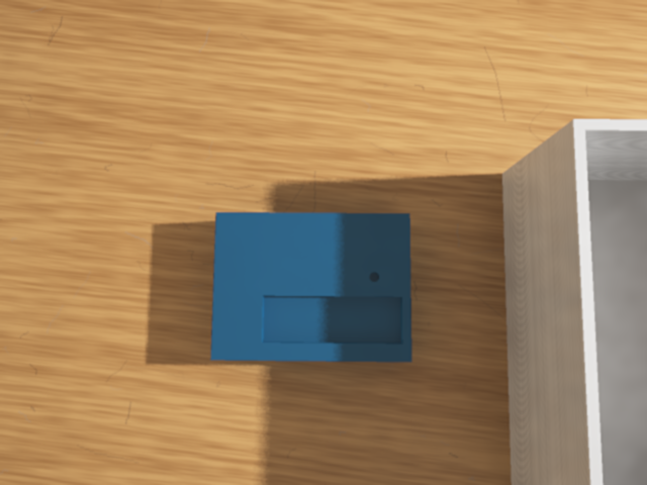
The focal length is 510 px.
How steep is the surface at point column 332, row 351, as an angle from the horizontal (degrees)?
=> 0
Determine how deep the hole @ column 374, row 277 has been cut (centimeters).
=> 0.3
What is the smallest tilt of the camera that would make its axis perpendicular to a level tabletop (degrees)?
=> 7
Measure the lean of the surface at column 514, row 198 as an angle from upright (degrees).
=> 0
